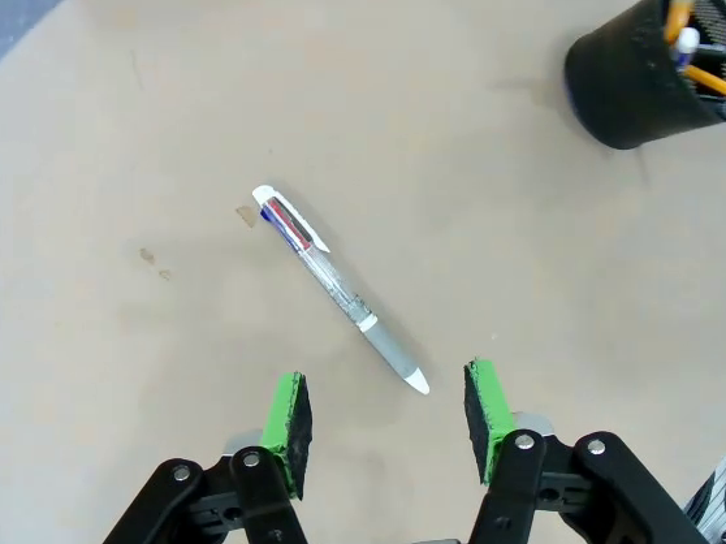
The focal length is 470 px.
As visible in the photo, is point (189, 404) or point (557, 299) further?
point (557, 299)

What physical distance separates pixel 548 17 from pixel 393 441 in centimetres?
27.8

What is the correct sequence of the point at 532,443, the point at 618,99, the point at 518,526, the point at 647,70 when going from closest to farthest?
the point at 518,526
the point at 532,443
the point at 647,70
the point at 618,99

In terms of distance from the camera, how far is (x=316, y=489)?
25.6 cm

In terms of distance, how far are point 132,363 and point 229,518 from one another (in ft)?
0.555

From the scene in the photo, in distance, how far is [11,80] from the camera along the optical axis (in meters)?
0.212

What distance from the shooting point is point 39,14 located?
8.30 inches

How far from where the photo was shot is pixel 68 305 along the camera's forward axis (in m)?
0.229

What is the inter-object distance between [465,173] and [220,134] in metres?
0.134

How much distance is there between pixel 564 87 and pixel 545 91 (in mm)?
14

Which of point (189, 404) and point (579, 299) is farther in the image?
point (579, 299)

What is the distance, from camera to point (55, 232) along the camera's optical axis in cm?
22.5

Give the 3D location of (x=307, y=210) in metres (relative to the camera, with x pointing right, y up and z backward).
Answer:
(-0.029, 0.032, -0.243)

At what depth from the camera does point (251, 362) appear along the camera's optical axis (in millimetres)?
245

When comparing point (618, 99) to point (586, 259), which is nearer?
point (618, 99)

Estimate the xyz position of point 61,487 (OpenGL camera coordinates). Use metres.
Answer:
(-0.192, -0.138, -0.235)

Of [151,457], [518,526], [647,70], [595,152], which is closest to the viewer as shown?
[518,526]

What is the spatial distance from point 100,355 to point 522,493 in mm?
233

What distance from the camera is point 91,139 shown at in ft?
0.735

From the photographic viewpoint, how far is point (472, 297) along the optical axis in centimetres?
25.9

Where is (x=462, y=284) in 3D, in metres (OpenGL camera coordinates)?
(0.055, -0.007, -0.257)

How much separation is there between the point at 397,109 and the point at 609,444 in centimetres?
20.2

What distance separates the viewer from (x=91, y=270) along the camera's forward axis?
0.754ft
